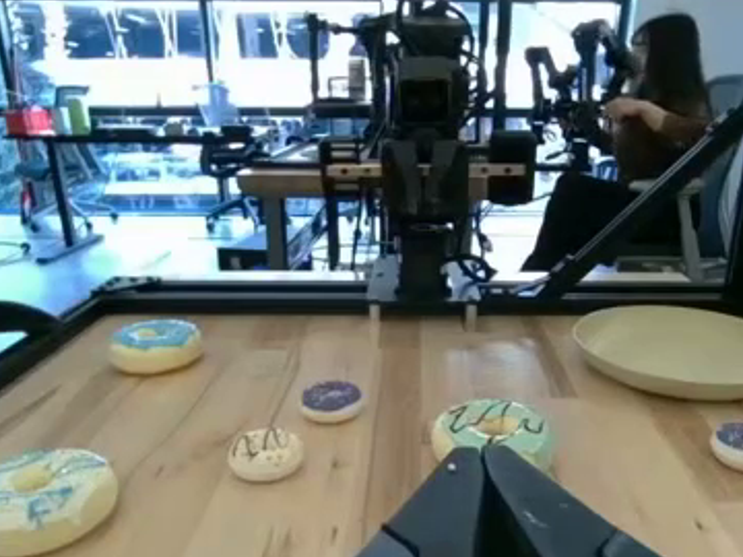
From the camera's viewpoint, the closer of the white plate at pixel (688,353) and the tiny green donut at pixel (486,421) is the tiny green donut.
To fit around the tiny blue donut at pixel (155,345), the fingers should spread 3 inches.
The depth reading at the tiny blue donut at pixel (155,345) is 24 inches.
